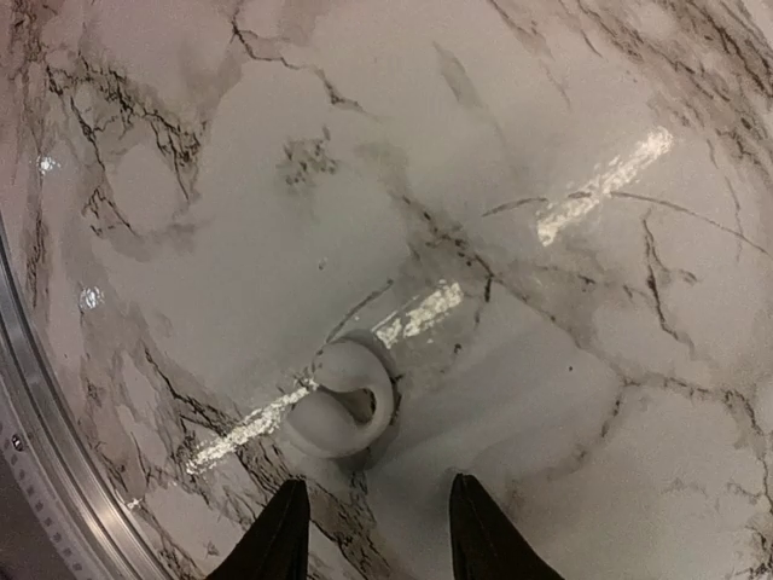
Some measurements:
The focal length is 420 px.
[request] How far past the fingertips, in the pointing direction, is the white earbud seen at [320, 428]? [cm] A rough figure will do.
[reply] 1 centimeter in the pointing direction.
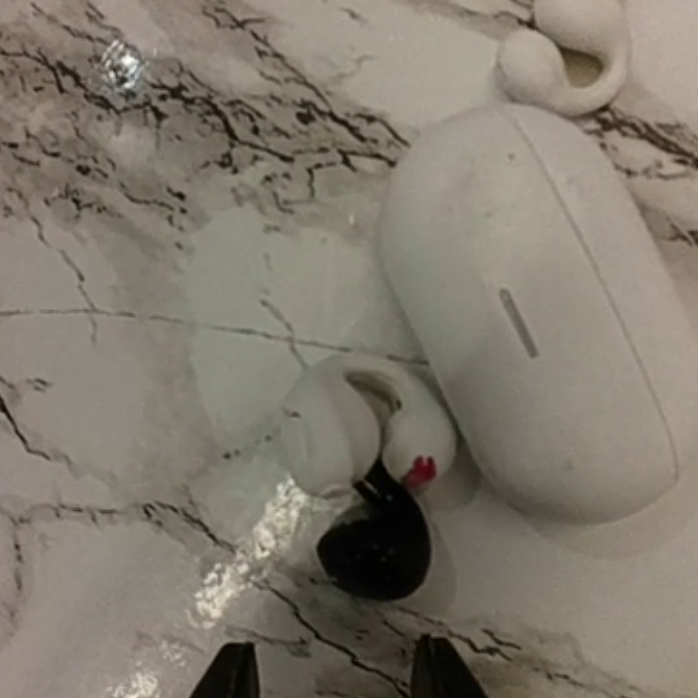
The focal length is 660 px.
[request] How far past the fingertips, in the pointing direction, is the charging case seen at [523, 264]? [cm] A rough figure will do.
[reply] 2 centimeters in the pointing direction.
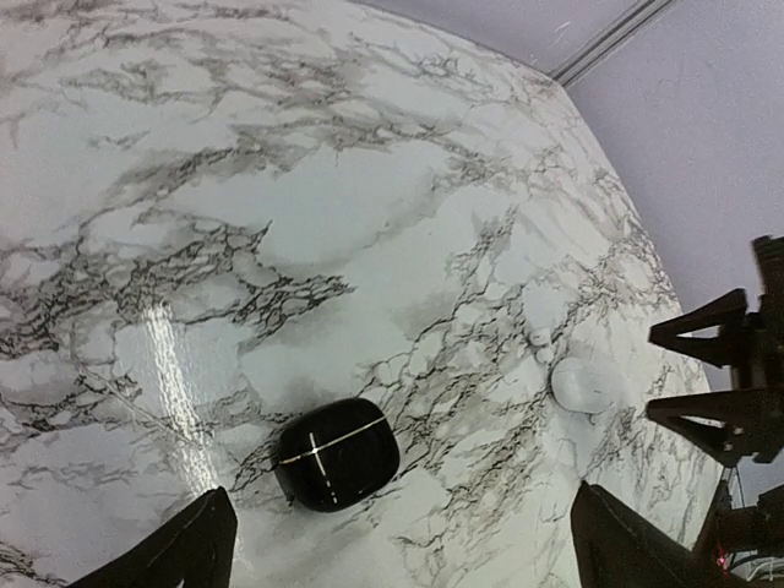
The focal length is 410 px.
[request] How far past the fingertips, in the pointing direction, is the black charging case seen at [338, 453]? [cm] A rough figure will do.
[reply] 6 centimeters in the pointing direction.
